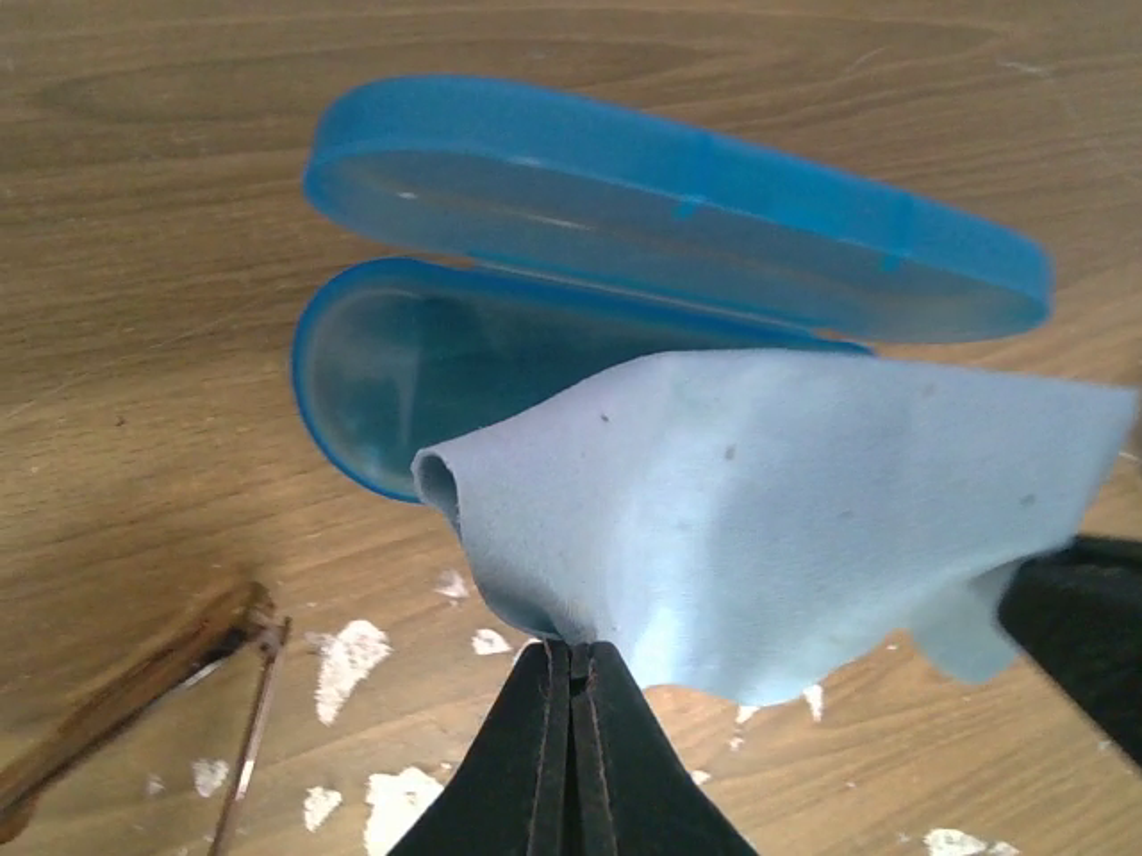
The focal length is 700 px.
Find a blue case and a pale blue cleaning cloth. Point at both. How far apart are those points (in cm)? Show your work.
Blue case: at (612, 236), depth ~ 13.1 cm
Pale blue cleaning cloth: at (736, 516), depth ~ 11.6 cm
Difference across the image ~ 5.4 cm
Depth difference = 13.1 - 11.6 = 1.5 cm
Total distance = sqrt(difference across the image**2 + depth difference**2) = sqrt(5.4**2 + 1.5**2) = 5.6 cm
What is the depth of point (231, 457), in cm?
16.2
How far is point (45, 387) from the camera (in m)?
0.149
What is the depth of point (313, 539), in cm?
16.9
